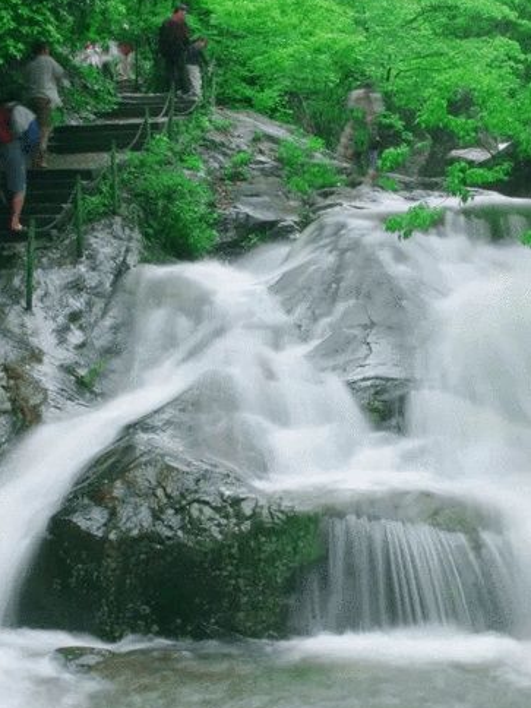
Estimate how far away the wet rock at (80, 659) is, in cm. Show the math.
Opposite edges: (54, 653), (113, 653)
Physical size: about 40.3 cm
Size in pixels = 113 - 54 = 59 px
Focal length: about 990 px
Depth = focal length * physical size / size in pixels = 990 * 40.3 / 59 = 676.2 cm
